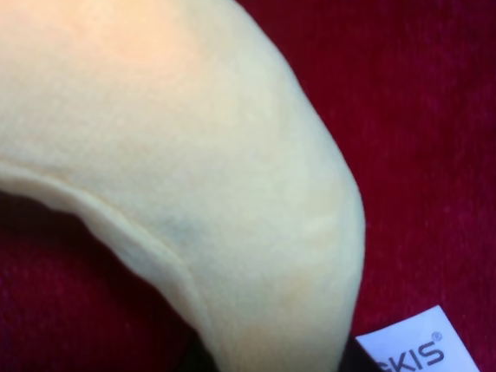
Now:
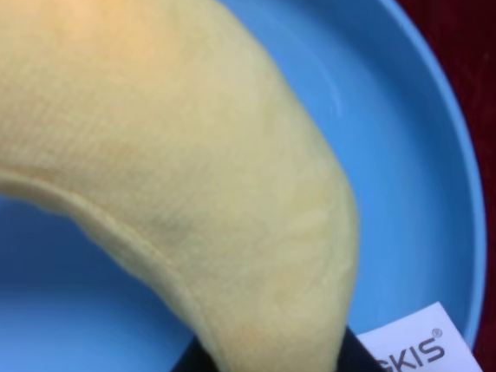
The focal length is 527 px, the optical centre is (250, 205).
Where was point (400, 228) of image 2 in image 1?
out of view
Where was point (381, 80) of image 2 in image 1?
out of view
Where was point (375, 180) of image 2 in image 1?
out of view
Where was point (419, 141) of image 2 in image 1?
out of view
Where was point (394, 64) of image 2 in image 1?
out of view
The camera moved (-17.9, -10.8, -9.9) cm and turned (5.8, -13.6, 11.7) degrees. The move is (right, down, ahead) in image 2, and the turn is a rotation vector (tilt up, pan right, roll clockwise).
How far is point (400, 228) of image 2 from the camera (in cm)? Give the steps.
Match in image 1: out of view, so can't triangulate
Depth ≈ 17.5 cm
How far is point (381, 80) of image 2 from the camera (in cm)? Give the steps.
Match in image 1: out of view, so can't triangulate
Depth ≈ 17.2 cm
